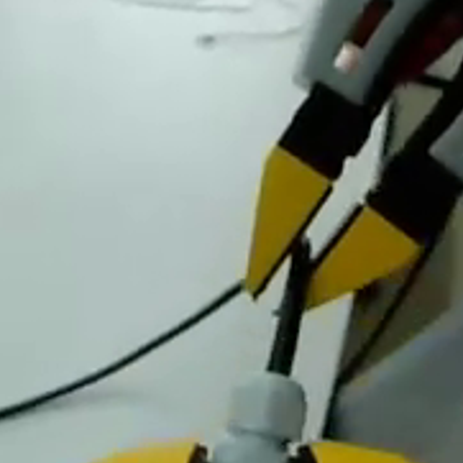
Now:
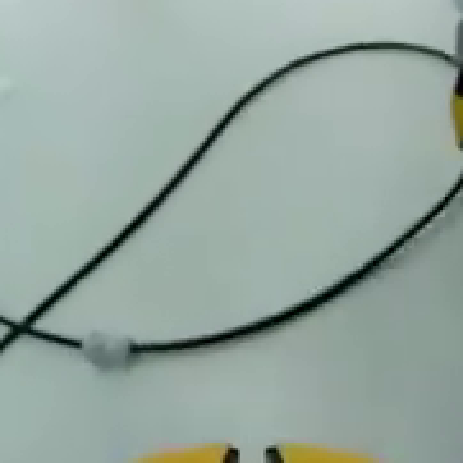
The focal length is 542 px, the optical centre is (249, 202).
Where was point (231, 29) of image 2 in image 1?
[39, 143]
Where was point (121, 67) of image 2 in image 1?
out of view
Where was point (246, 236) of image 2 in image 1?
[25, 392]
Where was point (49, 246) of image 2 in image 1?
out of view
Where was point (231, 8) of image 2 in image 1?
[43, 118]
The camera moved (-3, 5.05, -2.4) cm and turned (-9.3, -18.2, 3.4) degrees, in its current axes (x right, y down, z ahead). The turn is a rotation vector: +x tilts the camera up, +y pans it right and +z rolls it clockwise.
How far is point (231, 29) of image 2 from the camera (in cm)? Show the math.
In image 1: (39, 143)
Lens distortion: too large to triangulate
Estimated depth ≈ 58.6 cm
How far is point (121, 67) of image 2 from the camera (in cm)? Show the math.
In image 1: out of view, so can't triangulate
Estimated depth ≈ 58.0 cm
